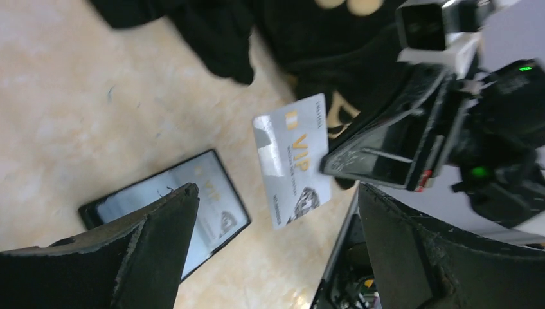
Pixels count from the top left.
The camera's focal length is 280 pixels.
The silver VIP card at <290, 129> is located 0.045 metres from the end effector's fingertips.
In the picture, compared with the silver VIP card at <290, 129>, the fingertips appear lower.
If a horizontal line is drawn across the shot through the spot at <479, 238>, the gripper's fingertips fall above it.
